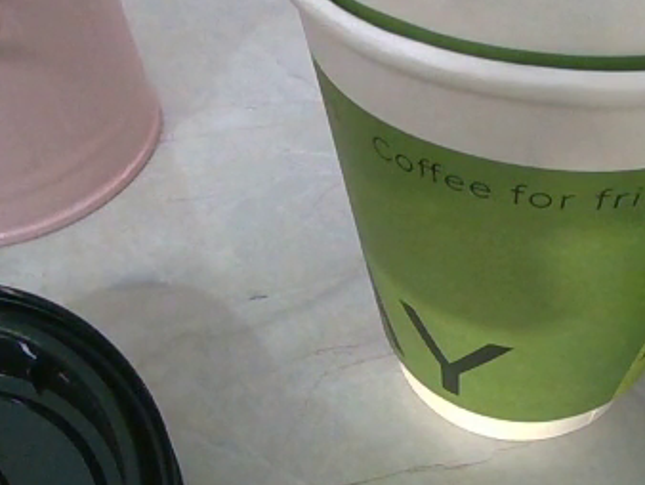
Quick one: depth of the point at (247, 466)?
6.8 in
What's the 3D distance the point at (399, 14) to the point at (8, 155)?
6.0 in
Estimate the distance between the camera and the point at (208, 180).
9.3 in
